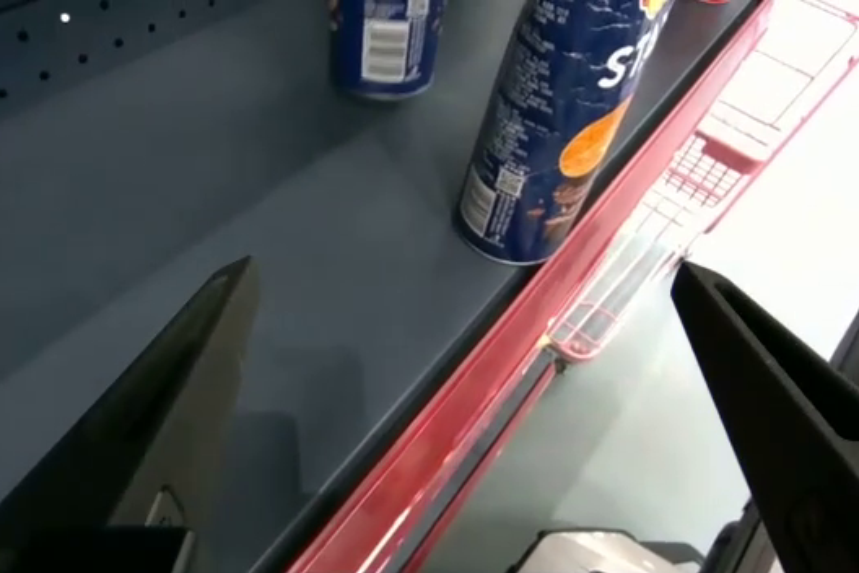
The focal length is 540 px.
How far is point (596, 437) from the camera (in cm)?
126.3
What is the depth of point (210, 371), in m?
0.096
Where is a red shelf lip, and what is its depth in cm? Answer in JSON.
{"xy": [353, 547], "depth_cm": 22.1}
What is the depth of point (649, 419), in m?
1.318
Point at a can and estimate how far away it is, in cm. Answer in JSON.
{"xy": [581, 48], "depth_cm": 20.2}
